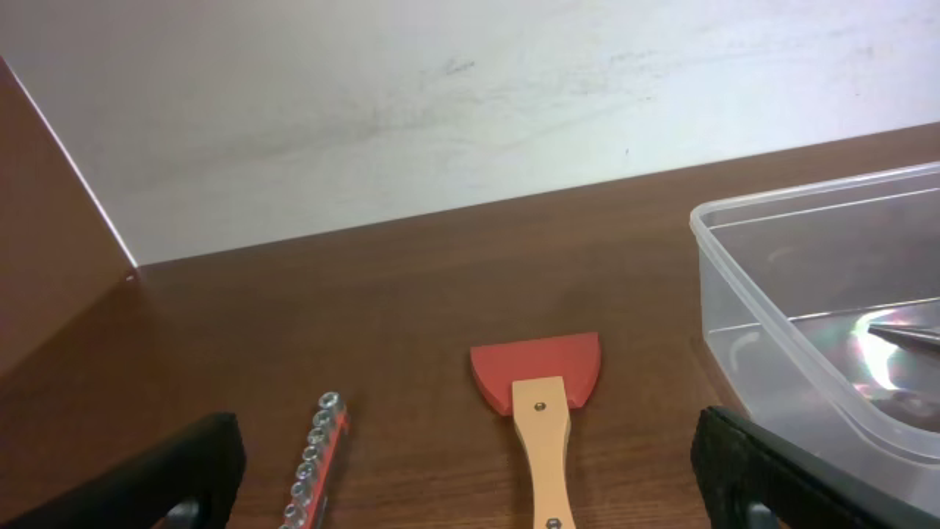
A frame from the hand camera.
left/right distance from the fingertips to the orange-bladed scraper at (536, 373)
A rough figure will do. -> 0.05 meters to the right
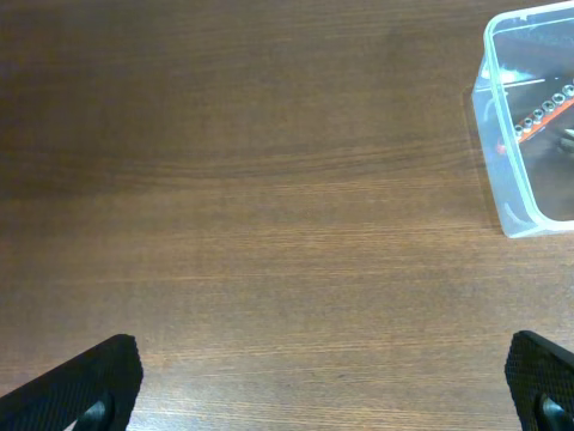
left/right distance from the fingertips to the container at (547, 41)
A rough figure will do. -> 0.20 meters to the right
